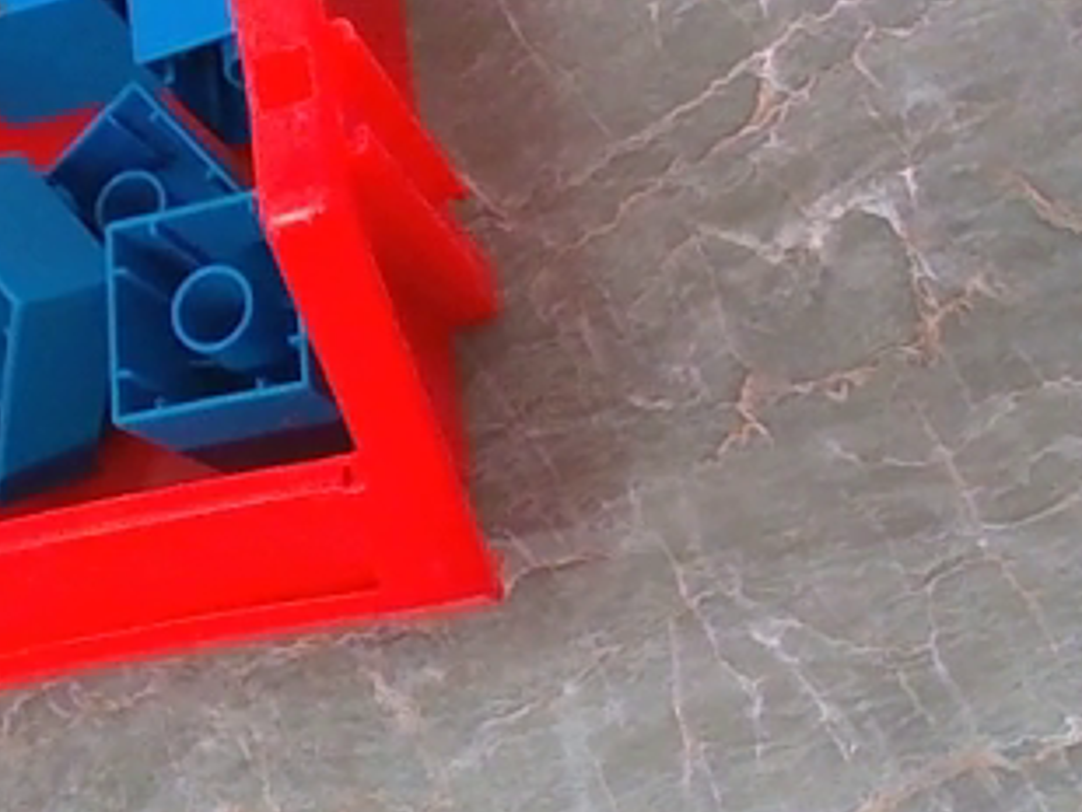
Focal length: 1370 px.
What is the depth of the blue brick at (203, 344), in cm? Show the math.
Actual size: about 3.6 cm
Opposite edges: (164, 213), (234, 444)
Size in the image = sqrt((234 - 164)^2 + (444 - 213)^2) = 241 px
Distance from the camera = focal length * actual size / size in the image = 1370 * 3.6 / 241 = 20.5 cm
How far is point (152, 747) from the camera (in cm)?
24.0
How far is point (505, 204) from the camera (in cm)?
23.9
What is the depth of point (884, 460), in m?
0.21
